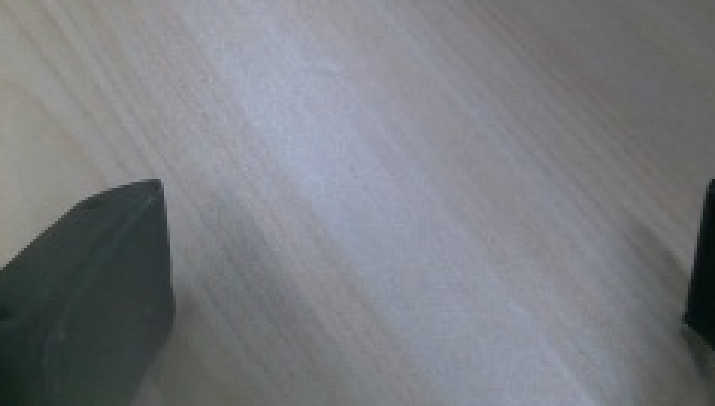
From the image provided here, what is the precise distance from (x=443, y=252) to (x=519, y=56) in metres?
0.044

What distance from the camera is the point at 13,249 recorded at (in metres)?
0.110

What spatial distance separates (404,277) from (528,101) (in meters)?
0.041

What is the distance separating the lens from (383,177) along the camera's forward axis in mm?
114

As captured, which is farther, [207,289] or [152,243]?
[207,289]

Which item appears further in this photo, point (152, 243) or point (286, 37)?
point (286, 37)

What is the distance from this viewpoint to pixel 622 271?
105 mm

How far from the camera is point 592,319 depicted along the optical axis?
0.332ft

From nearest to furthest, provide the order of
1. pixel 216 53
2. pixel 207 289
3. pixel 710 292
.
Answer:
pixel 710 292 → pixel 207 289 → pixel 216 53

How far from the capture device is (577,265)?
10.5cm

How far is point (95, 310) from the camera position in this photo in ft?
0.230

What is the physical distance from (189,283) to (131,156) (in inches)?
1.07

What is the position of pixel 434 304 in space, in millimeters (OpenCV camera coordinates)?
(12, 16, 103)

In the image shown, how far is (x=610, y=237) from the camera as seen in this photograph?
10.7 cm

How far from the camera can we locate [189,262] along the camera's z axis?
108 millimetres

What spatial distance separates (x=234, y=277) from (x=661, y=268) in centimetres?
6.8

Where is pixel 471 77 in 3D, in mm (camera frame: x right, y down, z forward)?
(21, -24, 123)

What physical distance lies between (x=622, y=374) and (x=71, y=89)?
0.108 meters

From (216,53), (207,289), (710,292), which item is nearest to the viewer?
(710,292)

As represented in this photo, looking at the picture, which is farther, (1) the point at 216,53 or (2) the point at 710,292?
(1) the point at 216,53

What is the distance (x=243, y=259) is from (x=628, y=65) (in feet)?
0.261

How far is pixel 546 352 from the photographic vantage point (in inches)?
3.91

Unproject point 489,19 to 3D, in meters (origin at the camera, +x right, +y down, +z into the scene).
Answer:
(0.026, -0.036, 0.129)
